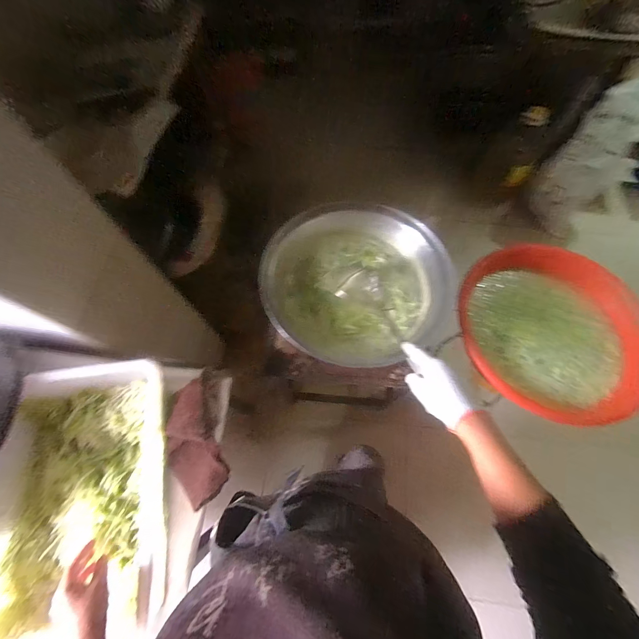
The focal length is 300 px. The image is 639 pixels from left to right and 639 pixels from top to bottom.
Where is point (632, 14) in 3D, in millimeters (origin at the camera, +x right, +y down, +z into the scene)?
(1459, -1421, 1399)

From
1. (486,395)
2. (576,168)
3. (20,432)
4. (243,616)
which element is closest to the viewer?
(243,616)

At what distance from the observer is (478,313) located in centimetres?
97.6

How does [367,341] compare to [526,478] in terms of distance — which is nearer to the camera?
[526,478]

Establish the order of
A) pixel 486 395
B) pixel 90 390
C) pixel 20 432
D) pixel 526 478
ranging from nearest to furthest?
pixel 526 478, pixel 20 432, pixel 90 390, pixel 486 395

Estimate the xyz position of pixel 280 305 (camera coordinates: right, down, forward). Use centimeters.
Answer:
(-9.8, -3.5, 75.5)

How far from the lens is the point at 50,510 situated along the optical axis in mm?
602

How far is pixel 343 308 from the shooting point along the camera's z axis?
736 mm

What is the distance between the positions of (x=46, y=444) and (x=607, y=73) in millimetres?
2415

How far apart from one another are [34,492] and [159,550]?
0.287 meters

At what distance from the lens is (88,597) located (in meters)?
0.434

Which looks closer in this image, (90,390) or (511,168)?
(90,390)

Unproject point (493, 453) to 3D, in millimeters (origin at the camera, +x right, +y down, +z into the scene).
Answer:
(229, 177, 397)

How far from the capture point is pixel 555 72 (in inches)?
57.21

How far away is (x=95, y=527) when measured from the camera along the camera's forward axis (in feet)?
1.900

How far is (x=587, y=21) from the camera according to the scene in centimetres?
135.1

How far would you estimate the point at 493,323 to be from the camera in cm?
97.5

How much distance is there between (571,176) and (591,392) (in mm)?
1372

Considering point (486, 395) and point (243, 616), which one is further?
point (486, 395)

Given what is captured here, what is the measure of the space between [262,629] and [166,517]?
49.7cm

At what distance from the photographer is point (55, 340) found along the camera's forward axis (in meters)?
0.726

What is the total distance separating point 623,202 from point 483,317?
1806 mm

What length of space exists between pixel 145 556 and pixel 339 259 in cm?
75.6
